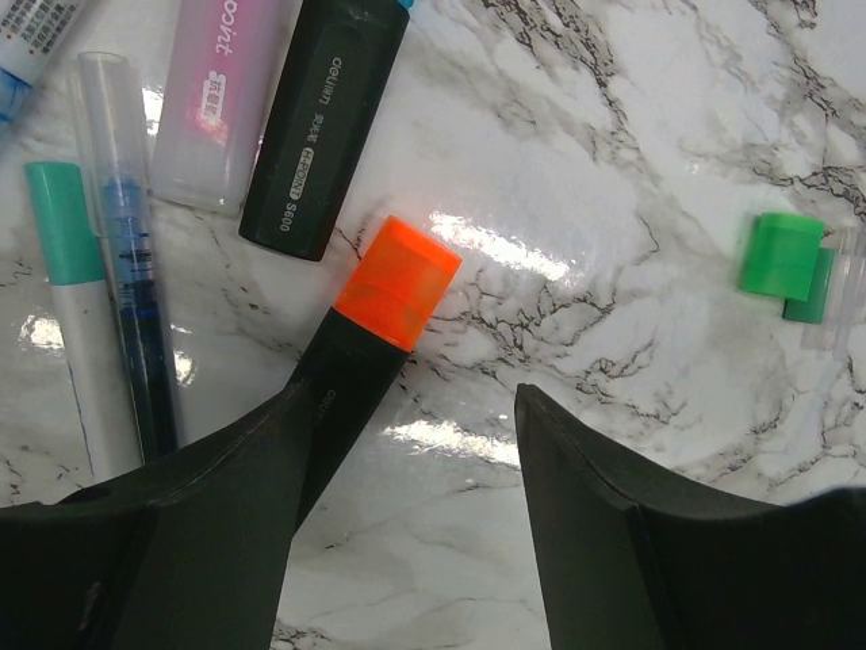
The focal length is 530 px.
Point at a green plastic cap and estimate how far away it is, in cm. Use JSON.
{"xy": [799, 310], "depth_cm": 21.0}
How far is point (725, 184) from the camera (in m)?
0.20
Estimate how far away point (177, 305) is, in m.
0.15
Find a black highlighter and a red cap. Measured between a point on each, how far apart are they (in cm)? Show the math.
Black highlighter: at (347, 41), depth ~ 13.7 cm
Red cap: at (393, 294), depth ~ 14.5 cm
Offset in the image plane ~ 6.6 cm
Depth offset = 14.5 - 13.7 = 0.8 cm
Total distance = sqrt(offset in the image plane**2 + depth offset**2) = sqrt(6.6**2 + 0.8**2) = 6.6 cm
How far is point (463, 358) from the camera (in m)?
0.18
